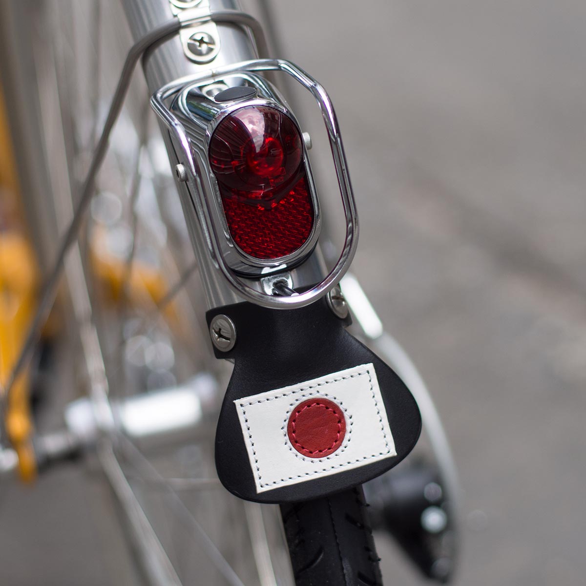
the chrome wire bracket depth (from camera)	15.9 inches
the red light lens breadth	1.3 inches
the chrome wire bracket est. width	2.4 inches
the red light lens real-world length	2.3 inches
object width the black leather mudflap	3.4 inches
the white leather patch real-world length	2.2 inches
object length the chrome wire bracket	3.8 inches
